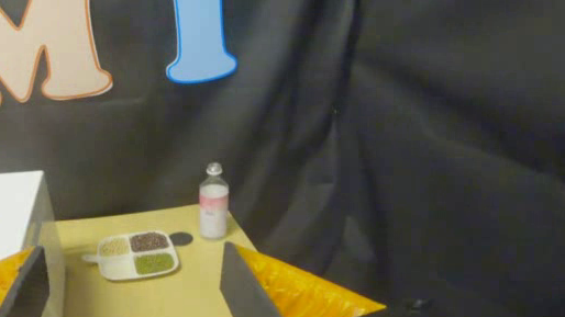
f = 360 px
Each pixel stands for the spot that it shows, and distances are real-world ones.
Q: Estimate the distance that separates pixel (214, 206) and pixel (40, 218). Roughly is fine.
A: About 0.34 m
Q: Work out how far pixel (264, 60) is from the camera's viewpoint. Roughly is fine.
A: About 0.76 m
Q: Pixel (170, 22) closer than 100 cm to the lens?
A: Yes
